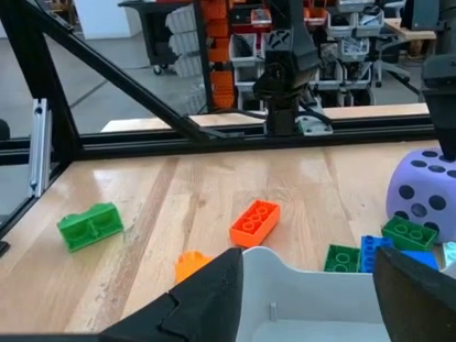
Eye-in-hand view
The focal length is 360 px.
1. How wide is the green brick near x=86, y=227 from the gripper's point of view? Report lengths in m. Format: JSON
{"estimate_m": 0.036}
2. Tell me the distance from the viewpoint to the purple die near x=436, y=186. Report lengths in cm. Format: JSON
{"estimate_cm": 35.3}
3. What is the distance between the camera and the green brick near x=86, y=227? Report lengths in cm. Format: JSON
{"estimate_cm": 40.3}
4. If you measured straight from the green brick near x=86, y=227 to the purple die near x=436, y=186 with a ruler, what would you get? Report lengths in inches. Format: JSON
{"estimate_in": 15.0}
